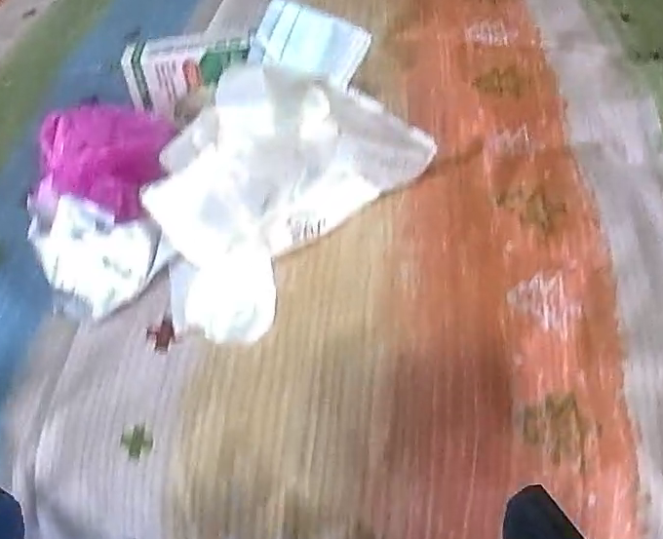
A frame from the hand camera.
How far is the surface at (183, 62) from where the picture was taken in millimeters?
362 millimeters
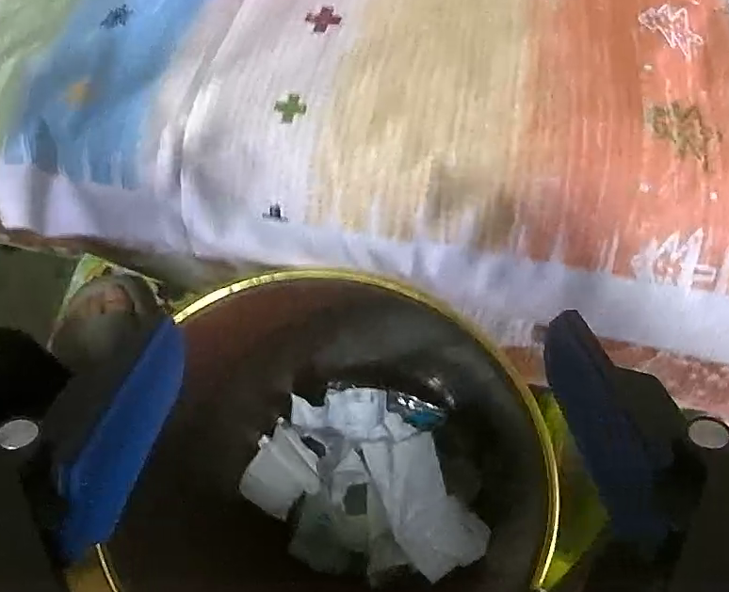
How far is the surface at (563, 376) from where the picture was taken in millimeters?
112 millimeters
